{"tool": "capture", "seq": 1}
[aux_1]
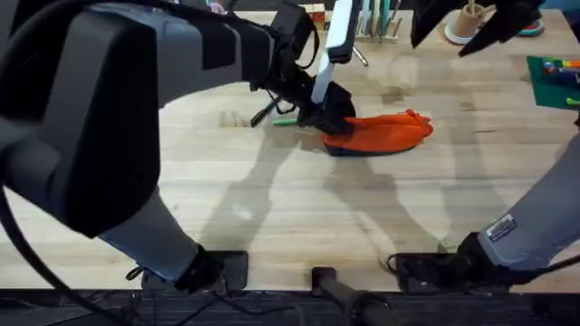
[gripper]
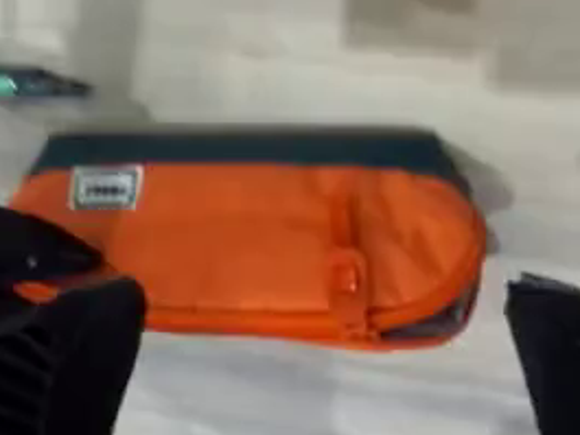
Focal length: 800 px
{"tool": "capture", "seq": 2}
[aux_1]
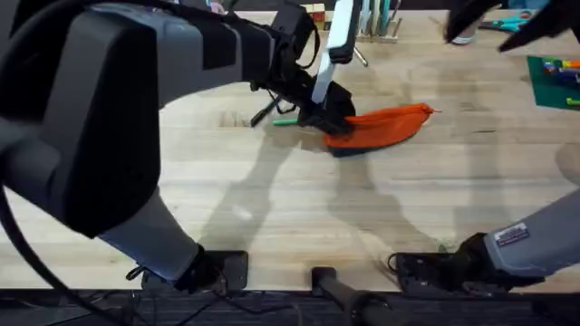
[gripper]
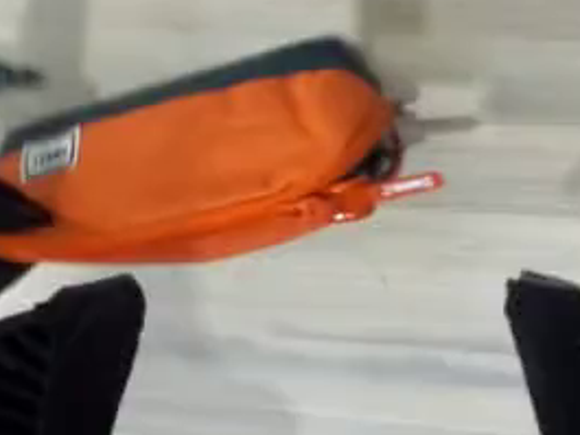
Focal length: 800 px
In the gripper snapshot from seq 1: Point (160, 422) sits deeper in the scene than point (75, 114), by 10.5 centimetres.
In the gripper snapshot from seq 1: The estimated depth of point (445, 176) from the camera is 35.2 centimetres.
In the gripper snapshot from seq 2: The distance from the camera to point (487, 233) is 42.3 centimetres.
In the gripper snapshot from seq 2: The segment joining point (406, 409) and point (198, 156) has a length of 21.6 centimetres.
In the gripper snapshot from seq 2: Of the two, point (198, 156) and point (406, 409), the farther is point (406, 409).
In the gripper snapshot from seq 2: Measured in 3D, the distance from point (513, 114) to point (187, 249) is 17.2 centimetres.
